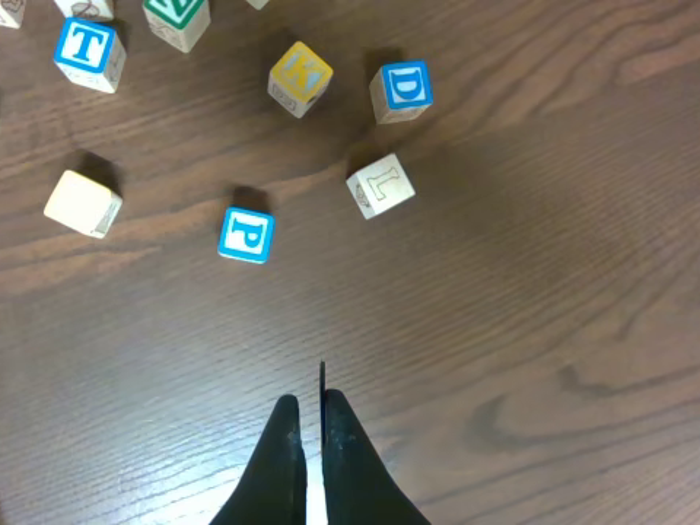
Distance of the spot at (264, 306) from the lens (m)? Around 0.320m.
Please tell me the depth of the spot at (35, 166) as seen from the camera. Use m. Around 0.288m.
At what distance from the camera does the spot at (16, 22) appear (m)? Around 0.285m.
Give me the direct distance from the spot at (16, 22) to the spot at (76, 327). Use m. Around 0.203m.
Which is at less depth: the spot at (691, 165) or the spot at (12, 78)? The spot at (12, 78).
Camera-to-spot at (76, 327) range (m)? Around 0.290m.
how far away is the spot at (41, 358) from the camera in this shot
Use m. Around 0.284m.
